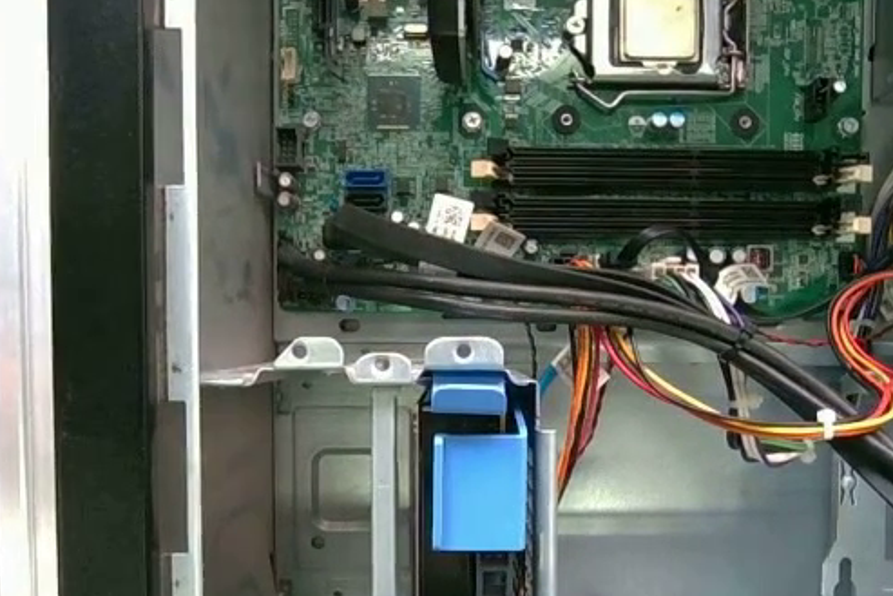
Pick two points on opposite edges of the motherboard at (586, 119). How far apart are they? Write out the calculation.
Actual span ≈ 24.3 cm
Edges: (278, 119), (861, 119)
Span in pixels = 861 - 278 = 583 px
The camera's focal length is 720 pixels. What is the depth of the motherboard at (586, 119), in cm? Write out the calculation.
Distance = focal length × actual span / span in pixels = 720 × 24.3 / 583 = 30.0 cm
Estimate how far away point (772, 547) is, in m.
0.322
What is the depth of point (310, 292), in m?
0.289
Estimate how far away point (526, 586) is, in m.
0.171
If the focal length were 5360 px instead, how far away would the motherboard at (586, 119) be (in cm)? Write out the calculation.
Distance = focal length × actual span / span in pixels = 5360 × 24.3 / 583 = 223.4 cm
